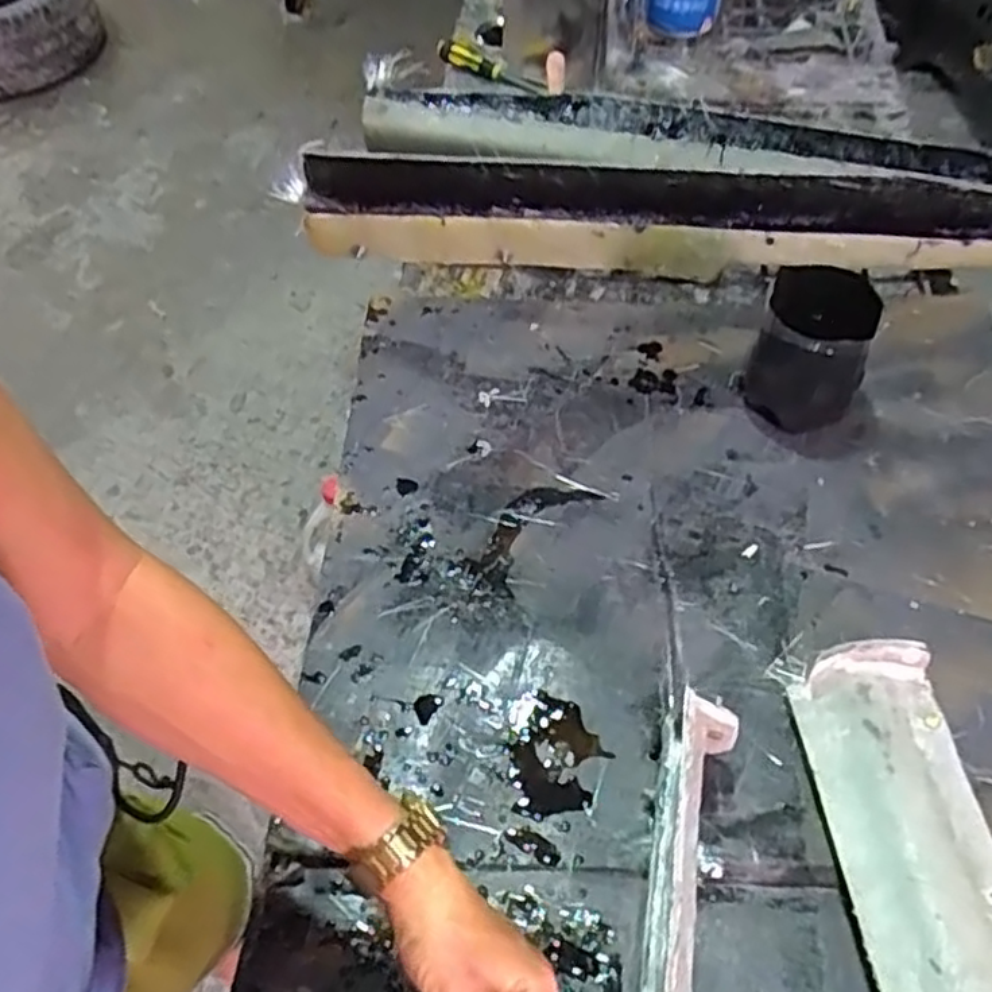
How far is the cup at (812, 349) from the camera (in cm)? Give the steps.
Edges: (839, 268), (783, 431)
Real size across the line of sight ≈ 15.8 cm
Size in the image = √((839 - 783)² + (431 - 268)²) = 172 px
Focal length ≈ 830 px
Distance = focal length · real size / size in the image = 830 · 15.8 / 172 = 76.2 cm
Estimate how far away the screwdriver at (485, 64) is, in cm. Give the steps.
Edges: (437, 46), (547, 90)
Real size across the line of sight ≈ 16.3 cm
Size in the image = √((547 - 437)² + (90 - 46)²) = 118 px
Distance = focal length · real size / size in the image = 830 · 16.3 / 118 = 114.7 cm
